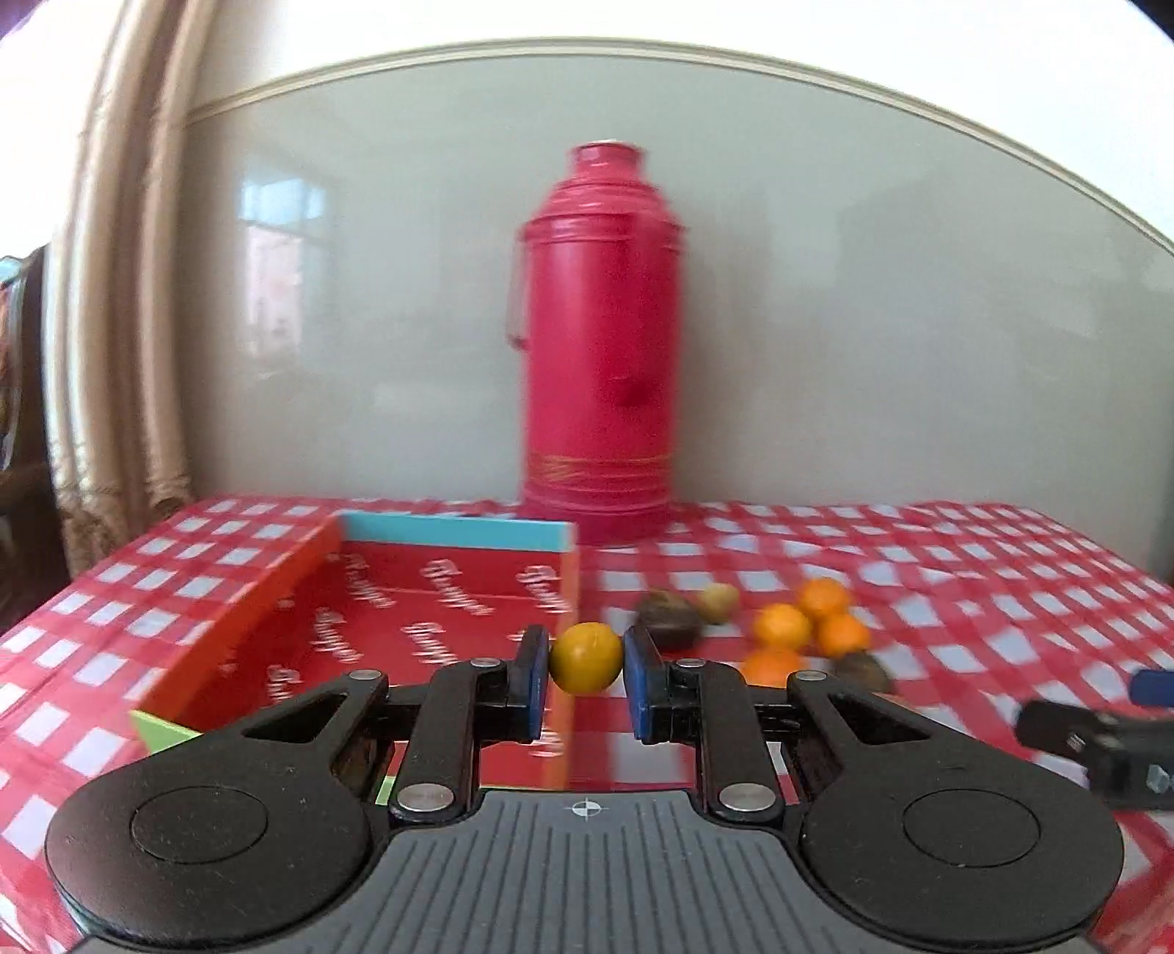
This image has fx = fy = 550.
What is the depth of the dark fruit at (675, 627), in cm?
34.3
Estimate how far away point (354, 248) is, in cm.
53.7
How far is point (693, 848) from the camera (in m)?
0.052
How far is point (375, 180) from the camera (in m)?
0.514
